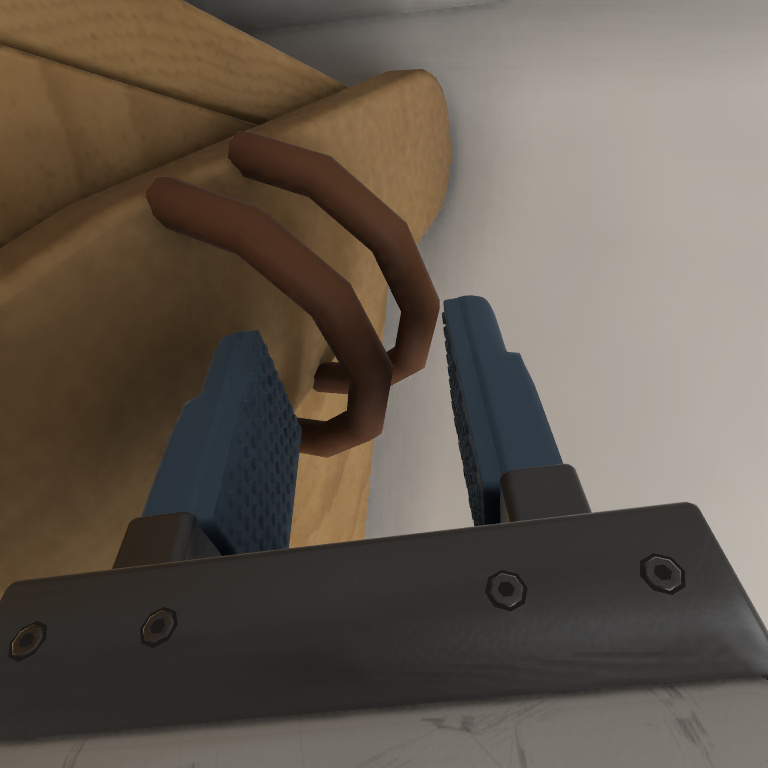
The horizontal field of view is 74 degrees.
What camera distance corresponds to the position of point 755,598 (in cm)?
24.1

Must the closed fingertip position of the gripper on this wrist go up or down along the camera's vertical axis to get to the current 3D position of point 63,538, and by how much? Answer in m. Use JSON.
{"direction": "down", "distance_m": 0.039}

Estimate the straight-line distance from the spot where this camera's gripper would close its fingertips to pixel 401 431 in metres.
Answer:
0.190

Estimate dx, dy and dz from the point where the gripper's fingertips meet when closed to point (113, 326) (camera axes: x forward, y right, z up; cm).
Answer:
(-1.4, -5.8, 1.0)

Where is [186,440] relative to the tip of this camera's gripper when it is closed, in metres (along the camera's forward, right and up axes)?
(-0.036, -0.032, -0.014)

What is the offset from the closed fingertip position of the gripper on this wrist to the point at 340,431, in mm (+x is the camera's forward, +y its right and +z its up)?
(18, -8, -17)

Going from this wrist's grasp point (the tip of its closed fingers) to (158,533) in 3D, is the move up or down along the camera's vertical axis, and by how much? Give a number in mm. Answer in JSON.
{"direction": "down", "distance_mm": 27}

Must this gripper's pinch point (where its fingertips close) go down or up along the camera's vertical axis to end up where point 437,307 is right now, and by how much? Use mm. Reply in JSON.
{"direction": "up", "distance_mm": 19}

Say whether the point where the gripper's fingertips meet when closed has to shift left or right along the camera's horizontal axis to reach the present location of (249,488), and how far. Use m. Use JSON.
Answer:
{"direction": "left", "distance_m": 0.022}

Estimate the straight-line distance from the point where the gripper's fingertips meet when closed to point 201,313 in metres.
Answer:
0.049

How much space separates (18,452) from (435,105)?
0.698ft

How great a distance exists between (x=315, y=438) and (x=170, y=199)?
0.079 metres

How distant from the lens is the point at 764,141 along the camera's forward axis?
0.668ft

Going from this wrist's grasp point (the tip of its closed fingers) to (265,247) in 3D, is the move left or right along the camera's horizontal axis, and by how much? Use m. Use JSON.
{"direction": "left", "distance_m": 0.021}

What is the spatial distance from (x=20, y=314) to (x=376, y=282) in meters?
0.141

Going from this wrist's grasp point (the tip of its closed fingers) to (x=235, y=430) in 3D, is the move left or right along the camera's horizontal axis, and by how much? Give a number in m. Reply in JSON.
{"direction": "left", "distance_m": 0.024}

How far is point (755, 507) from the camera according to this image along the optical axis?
233 mm

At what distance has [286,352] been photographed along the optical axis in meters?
0.175

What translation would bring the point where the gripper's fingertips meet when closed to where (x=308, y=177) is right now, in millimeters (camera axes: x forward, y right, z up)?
(-2, -14, 50)

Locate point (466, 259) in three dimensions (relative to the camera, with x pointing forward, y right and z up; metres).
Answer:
(0.273, 0.045, 0.067)
